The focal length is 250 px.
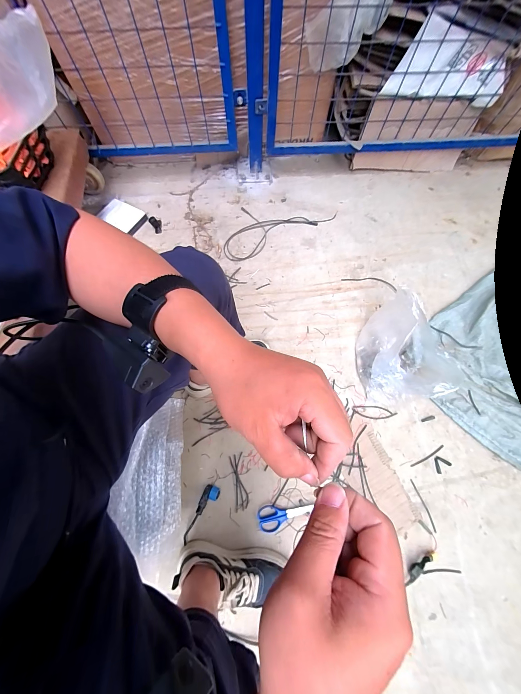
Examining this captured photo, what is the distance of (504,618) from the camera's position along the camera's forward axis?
1.966 feet

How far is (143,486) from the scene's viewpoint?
47.7cm

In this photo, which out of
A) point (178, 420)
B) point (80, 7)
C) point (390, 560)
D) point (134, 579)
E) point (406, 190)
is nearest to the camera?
point (390, 560)

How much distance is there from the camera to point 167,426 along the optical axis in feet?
1.72

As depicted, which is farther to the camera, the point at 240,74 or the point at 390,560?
the point at 240,74

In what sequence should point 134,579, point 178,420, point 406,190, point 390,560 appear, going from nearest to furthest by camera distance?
point 390,560 < point 134,579 < point 178,420 < point 406,190

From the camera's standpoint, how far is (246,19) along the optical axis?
26.74 inches

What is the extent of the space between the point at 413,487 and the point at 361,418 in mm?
213

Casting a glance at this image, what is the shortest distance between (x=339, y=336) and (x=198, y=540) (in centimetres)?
69.5

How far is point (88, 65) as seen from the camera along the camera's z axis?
754 millimetres

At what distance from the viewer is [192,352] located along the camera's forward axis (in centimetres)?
19.1

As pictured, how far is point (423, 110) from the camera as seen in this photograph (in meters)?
0.85

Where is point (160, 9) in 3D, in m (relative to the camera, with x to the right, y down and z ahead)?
(-0.269, -0.907, 0.658)

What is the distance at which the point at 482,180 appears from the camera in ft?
3.39

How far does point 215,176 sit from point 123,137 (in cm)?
35.8

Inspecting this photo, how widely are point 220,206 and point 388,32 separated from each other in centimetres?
67.5

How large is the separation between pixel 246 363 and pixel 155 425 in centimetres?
42.8

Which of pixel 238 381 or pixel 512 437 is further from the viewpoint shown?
pixel 512 437

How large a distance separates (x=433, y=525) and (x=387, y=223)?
98.1 cm

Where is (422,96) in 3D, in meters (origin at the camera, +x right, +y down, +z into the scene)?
(0.527, -0.817, 0.808)

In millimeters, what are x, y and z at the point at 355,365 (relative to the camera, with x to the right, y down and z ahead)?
(296, 59, 773)

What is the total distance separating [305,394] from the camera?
160mm

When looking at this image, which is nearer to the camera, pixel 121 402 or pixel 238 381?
pixel 238 381
